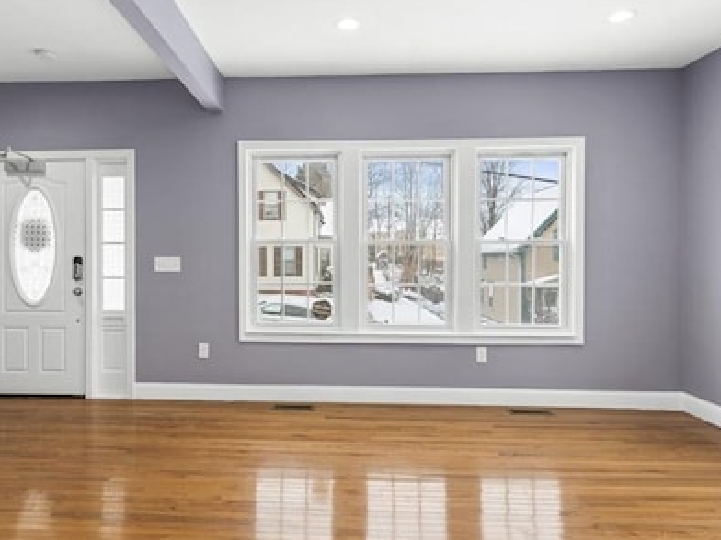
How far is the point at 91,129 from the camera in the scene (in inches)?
182

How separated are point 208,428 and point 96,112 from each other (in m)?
2.79

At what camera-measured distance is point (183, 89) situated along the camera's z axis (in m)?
4.69

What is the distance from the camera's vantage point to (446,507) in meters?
2.81

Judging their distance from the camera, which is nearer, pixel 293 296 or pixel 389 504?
pixel 389 504

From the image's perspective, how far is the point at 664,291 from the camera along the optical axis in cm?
480

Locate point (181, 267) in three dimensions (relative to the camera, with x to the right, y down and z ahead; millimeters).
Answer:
(-1517, -24, 4697)

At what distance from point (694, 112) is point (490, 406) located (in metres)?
2.74

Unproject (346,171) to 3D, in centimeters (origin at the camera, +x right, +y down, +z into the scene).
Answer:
(-13, -81, 473)

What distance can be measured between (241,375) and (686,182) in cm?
385

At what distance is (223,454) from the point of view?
3.45m

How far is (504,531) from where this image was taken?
2.60 m

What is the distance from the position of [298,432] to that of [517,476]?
4.73 feet

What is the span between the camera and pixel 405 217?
484 centimetres

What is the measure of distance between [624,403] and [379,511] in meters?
2.88

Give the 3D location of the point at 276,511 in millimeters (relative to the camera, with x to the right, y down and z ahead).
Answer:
(-403, 1141, 2698)

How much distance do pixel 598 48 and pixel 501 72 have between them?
73 cm

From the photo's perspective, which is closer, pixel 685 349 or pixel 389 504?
pixel 389 504

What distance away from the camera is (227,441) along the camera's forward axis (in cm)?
369

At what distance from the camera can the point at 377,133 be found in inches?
186
